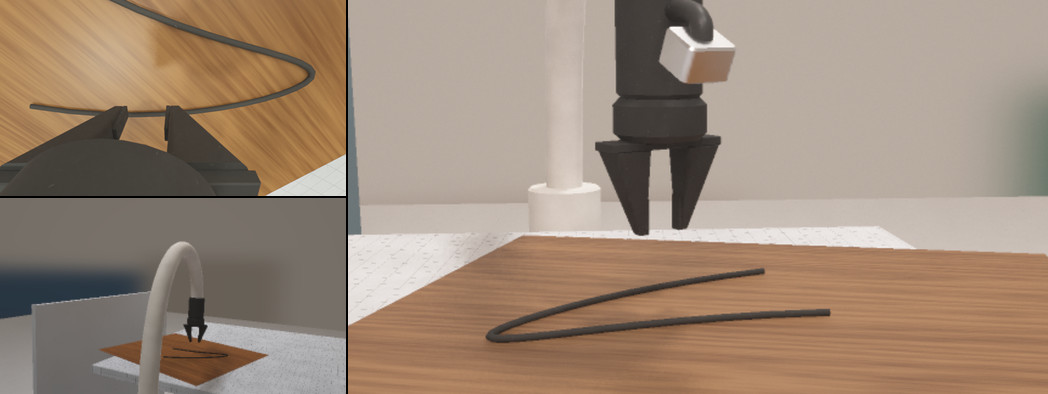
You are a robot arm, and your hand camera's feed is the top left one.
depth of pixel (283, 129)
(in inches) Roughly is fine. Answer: 8 inches
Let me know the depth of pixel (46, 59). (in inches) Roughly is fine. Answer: 7 inches
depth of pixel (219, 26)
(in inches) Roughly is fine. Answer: 6 inches
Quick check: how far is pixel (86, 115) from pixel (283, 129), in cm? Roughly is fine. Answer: 19 centimeters
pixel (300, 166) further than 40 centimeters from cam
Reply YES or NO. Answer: NO
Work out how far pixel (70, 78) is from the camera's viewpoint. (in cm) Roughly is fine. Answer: 17 centimeters
